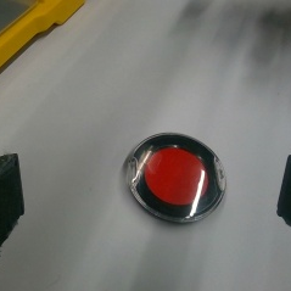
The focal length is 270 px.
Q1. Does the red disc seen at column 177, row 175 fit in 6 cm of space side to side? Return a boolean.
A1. True

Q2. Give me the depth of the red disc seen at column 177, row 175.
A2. Somewhere near 16.7 cm.

